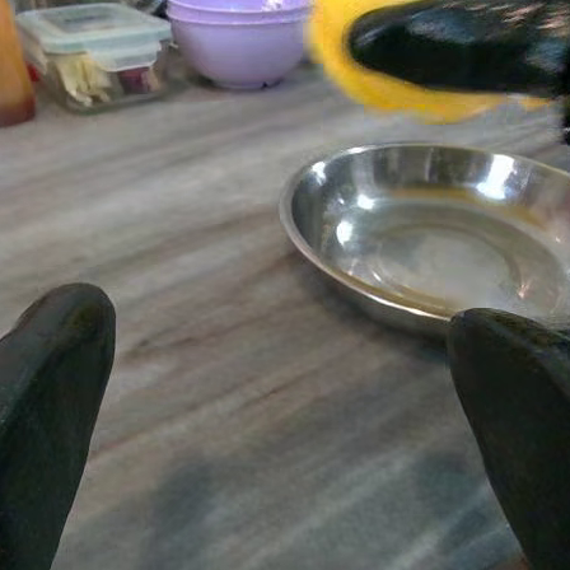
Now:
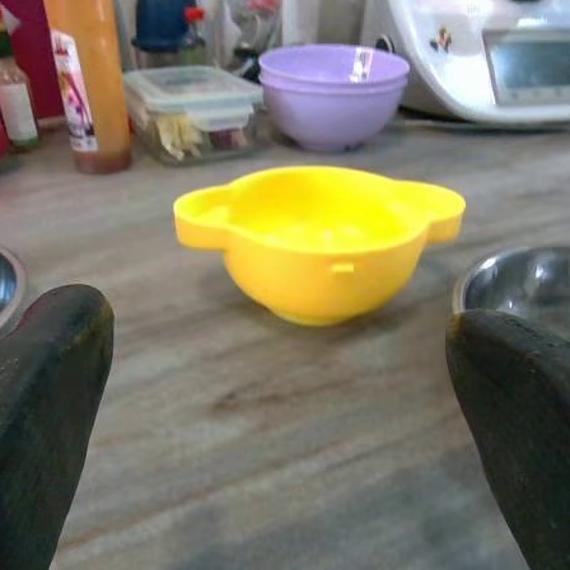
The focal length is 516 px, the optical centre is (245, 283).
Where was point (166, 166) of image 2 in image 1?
[74, 114]
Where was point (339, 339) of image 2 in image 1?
[256, 275]
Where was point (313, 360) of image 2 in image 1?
[230, 299]
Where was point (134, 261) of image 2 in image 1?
[39, 215]
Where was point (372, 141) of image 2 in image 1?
[290, 76]
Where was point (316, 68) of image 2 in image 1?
[227, 0]
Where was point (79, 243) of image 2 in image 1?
out of view
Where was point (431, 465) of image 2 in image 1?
[349, 389]
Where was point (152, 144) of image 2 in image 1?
[55, 90]
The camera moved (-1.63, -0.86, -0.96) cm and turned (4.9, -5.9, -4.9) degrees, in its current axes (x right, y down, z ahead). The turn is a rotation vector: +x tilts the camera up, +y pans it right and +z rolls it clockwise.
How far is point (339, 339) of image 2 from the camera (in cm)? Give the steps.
In image 1: (256, 275)
Lens distortion: small
Without the rotation = (256, 275) rotated by (-4.9, 5.9, 4.9) degrees = (308, 323)
Disparity in x = 308 − 339 = -31 px
Pixels from centre = 308 − 245 = 63 px
Depth = (focal length × move right − pixels from centre × move ahead) ÷ disparity = (516 × (-1.63) − 63 × (-0.96)) ÷ (-31) = (-841.08 − (-60.48)) ÷ (-31) = -780.6 ÷ (-31) = 25.2 cm
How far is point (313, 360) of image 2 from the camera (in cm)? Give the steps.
In image 1: (230, 299)
Lens distortion: small
Without the rotation = (230, 299) rotated by (-4.9, 5.9, 4.9) degrees = (280, 344)
Disparity in x = 280 − 313 = -33 px
Pixels from centre = 280 − 245 = 35 px
Depth = (focal length × move right − pixels from centre × move ahead) ÷ disparity = (516 × (-1.63) − 35 × (-0.96)) ÷ (-33) = (-841.08 − (-33.6)) ÷ (-33) = -807.48 ÷ (-33) = 24.5 cm
